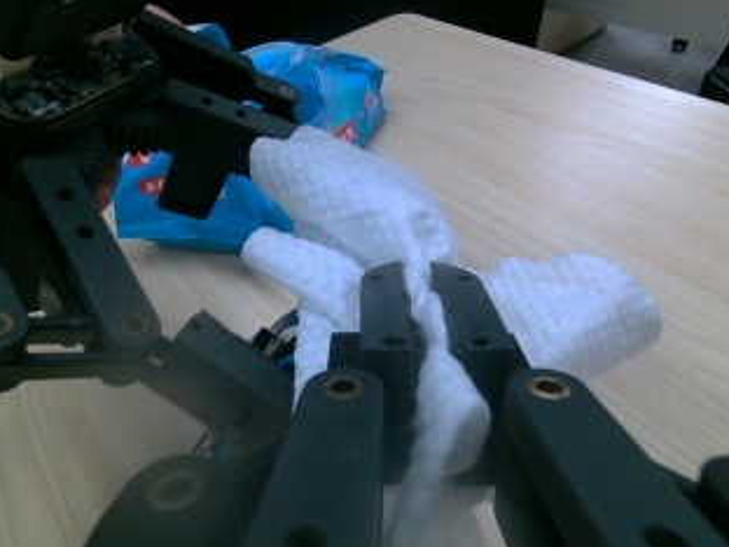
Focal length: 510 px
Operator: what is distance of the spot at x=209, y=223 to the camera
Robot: 0.316 m
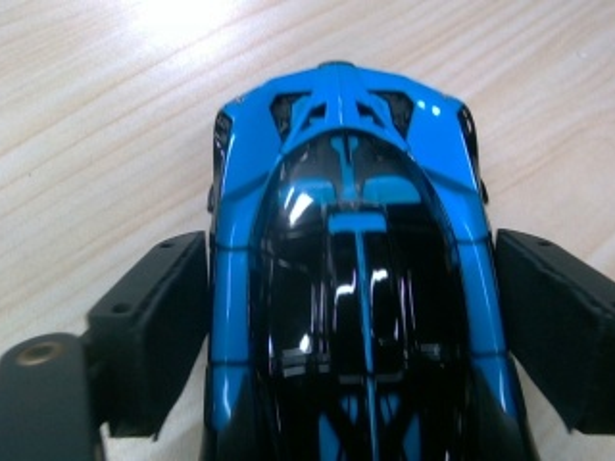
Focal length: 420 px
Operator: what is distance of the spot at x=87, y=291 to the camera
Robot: 0.115 m
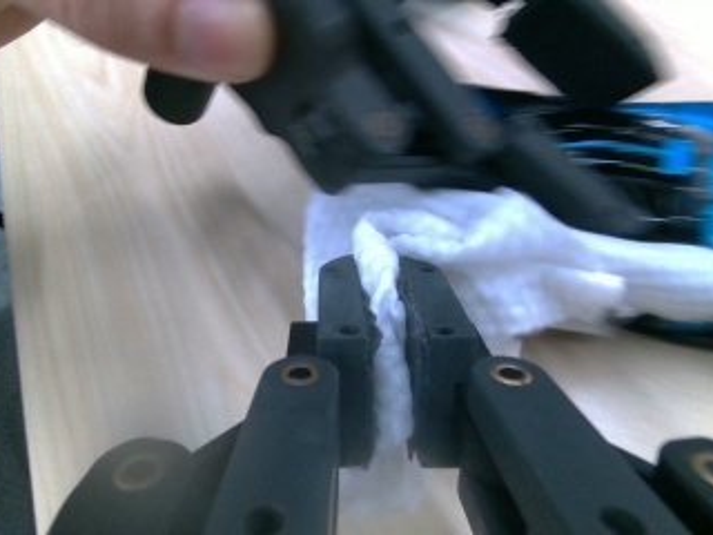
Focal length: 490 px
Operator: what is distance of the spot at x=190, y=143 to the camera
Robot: 0.226 m
